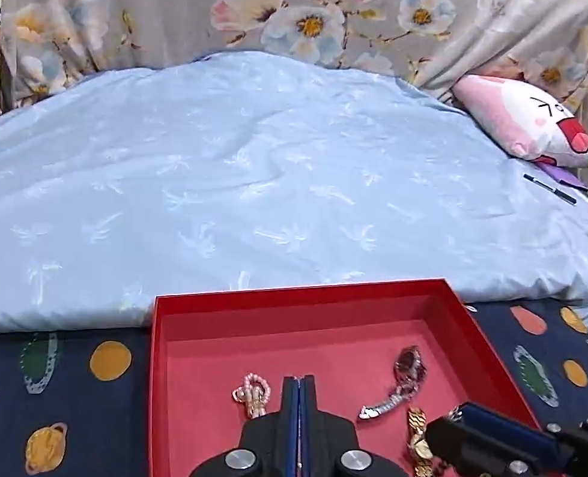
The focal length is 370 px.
Out of the spot at (51, 462) and the spot at (264, 432), which is closer in?
(a) the spot at (264, 432) (b) the spot at (51, 462)
(a) the spot at (264, 432)

Please report the distance between the lens and the spot at (55, 327).
(a) 5.2 centimetres (b) 24.4 centimetres (c) 11.2 centimetres
(b) 24.4 centimetres

How far does the spot at (143, 385) lie from the point of view of this shot?
(a) 45.1 centimetres (b) 85.5 centimetres (c) 12.5 centimetres (d) 23.7 centimetres
(d) 23.7 centimetres

Estimate how far the spot at (5, 265) lies from the spot at (143, 385) in the physical scene.
(a) 38.0 centimetres (b) 8.6 centimetres (c) 18.0 centimetres (d) 4.1 centimetres
(c) 18.0 centimetres

Distance of the spot at (543, 75) from the lens?
(a) 91.0 centimetres (b) 180.0 centimetres
(a) 91.0 centimetres

